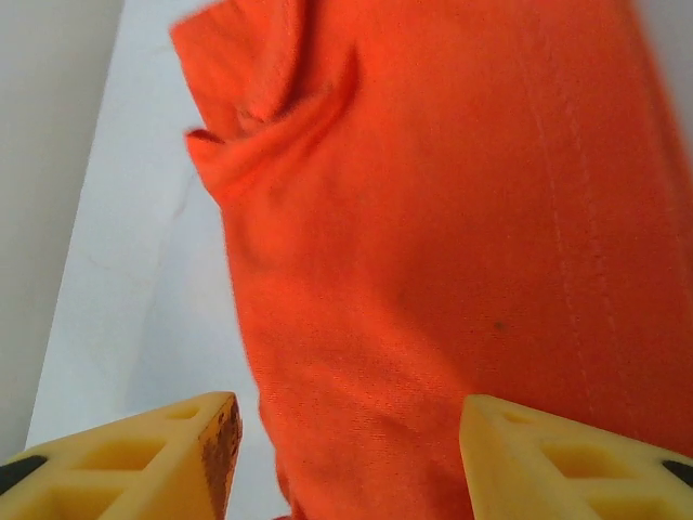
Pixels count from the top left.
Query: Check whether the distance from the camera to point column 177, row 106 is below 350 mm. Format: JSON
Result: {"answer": true}
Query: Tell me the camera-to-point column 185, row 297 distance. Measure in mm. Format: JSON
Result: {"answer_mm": 229}
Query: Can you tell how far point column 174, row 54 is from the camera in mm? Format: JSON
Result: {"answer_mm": 266}
